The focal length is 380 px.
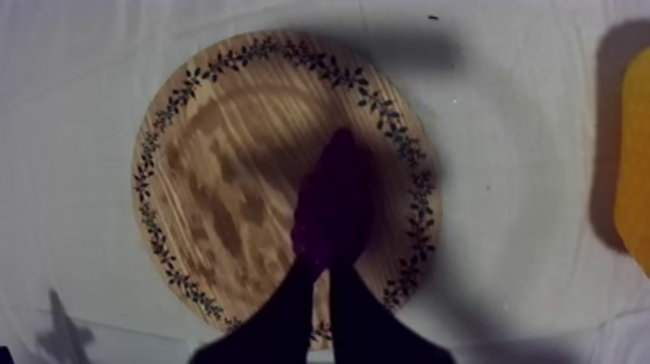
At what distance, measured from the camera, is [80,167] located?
0.38 metres

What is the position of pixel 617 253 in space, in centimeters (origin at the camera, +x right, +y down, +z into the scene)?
(27.4, 6.8, 28.6)

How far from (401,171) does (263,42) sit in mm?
161

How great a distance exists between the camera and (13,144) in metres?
0.40

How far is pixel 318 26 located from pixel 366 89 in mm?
71

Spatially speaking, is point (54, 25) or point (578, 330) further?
point (54, 25)

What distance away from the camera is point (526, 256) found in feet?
1.00

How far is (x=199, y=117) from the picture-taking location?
333mm

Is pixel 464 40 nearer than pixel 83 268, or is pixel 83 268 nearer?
pixel 464 40

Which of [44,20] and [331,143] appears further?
[44,20]

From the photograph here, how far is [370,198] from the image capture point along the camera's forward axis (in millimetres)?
307

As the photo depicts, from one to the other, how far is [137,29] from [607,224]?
19.94 inches

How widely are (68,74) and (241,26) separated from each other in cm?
24.5

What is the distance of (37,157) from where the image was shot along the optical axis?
392mm

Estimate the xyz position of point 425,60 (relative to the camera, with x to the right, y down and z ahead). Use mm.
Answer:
(73, -101, 292)

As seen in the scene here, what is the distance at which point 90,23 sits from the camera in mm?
342

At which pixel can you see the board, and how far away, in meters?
(223, 194), 0.345 meters

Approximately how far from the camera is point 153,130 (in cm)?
34.1

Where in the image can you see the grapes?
[335, 209]
